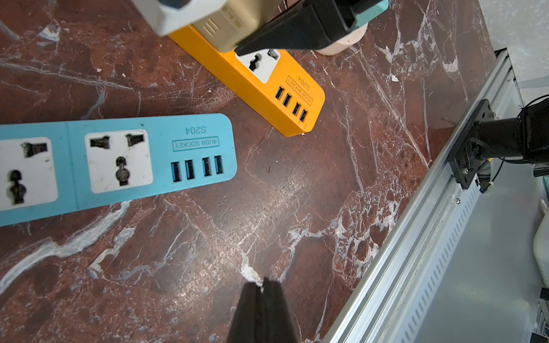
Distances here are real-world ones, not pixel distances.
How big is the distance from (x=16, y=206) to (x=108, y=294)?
0.081 m

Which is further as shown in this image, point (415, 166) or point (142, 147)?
point (415, 166)

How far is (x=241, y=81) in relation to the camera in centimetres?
20.6

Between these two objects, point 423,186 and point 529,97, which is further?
point 529,97

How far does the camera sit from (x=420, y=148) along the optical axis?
39.9cm

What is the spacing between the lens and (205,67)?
0.689 feet

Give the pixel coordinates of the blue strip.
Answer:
(76,162)

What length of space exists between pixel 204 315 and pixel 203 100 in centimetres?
16.7

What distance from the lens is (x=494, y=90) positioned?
1.892 feet

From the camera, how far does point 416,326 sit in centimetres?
37.2

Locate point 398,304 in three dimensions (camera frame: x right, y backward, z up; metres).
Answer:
(0.162, -0.350, -0.161)

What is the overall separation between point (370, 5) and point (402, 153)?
0.301 meters

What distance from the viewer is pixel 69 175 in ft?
0.451

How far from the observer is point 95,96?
168 millimetres

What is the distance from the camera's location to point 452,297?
42.9cm

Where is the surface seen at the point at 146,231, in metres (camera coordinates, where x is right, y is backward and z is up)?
(-0.096, -0.187, -0.041)

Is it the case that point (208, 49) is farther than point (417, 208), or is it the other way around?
point (417, 208)

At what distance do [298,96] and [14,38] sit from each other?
0.204m
